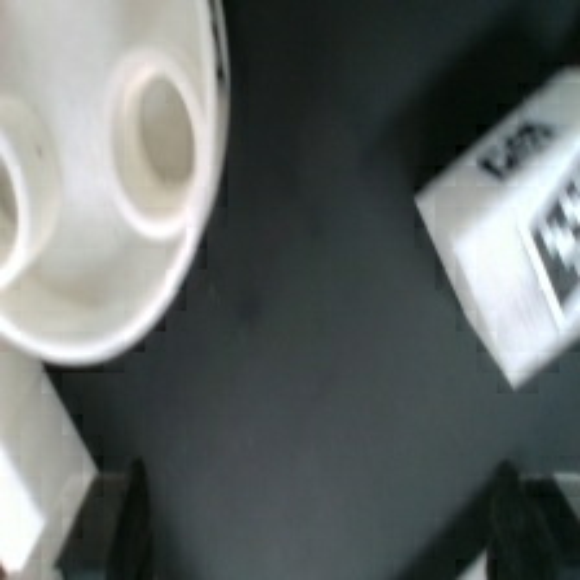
Input: Camera-to-pixel (x=27, y=299) range?
Output: 142 millimeters
Input: Using depth, how far is pixel (x=387, y=213) from pixel (x=247, y=322)?
Output: 62 millimeters
Input: How far does pixel (x=301, y=179) lie from the point of view of this shot?
Output: 160 millimeters
Input: How far is pixel (x=247, y=322) from me, looking through this camera?
Output: 168 millimeters
